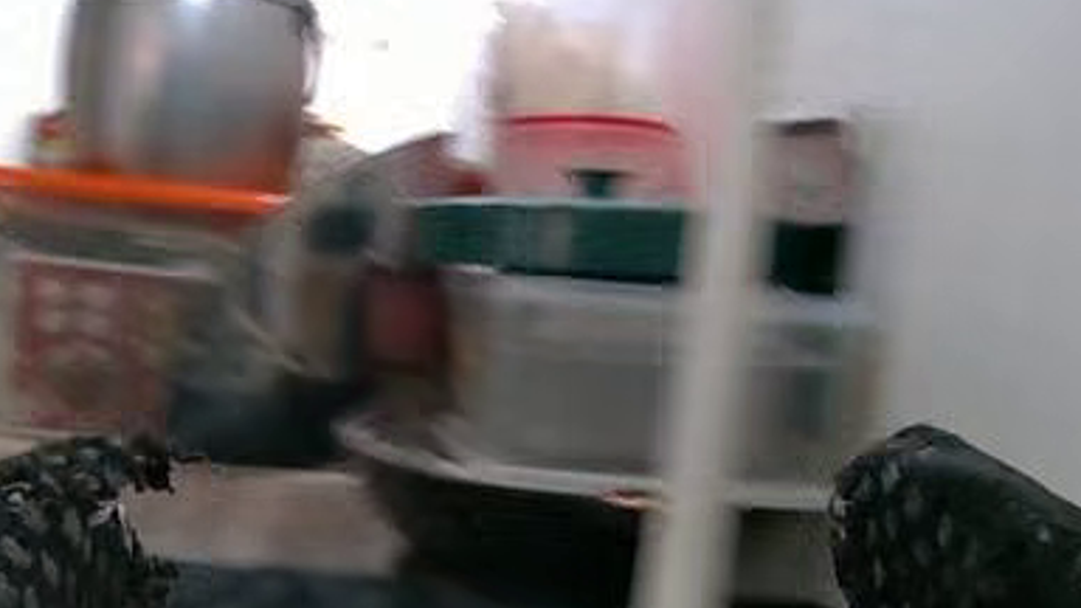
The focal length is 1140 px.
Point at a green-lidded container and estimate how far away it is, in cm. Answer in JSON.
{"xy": [589, 240], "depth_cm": 79.9}
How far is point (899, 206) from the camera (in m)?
0.771
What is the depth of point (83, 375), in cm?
114.8
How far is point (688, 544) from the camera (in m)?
0.556
